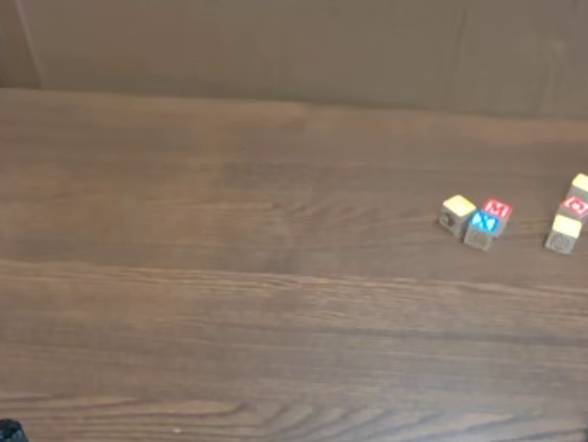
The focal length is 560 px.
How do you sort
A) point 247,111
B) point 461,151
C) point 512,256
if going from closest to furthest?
1. point 512,256
2. point 461,151
3. point 247,111

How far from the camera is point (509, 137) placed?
0.84 m

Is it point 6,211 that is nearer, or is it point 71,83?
point 6,211

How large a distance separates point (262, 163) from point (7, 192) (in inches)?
12.80

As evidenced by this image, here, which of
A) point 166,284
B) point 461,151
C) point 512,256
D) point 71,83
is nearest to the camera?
point 166,284

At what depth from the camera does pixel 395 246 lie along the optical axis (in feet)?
2.17

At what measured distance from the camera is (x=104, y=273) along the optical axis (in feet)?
2.02

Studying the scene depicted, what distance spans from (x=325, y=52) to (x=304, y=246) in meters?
0.35

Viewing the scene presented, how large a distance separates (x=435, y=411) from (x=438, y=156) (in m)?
0.41

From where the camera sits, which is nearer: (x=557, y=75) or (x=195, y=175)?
(x=195, y=175)

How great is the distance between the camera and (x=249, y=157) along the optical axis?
78.3cm

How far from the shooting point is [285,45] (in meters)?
0.86

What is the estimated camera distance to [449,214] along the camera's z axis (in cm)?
67.3

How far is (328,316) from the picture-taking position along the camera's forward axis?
580mm

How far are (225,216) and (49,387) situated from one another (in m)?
0.28

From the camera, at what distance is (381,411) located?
0.50 m

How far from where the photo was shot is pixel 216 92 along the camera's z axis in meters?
0.92

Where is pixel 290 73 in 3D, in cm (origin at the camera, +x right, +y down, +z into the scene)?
(-0.5, -22.7, 88.3)

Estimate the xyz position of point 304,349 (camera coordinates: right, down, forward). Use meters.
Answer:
(0.010, 0.127, 0.549)

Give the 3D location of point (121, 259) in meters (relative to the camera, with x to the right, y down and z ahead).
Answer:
(-0.192, 0.044, 0.632)

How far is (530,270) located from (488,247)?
2.12 inches

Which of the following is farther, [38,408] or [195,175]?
[195,175]

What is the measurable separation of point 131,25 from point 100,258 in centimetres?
40.4
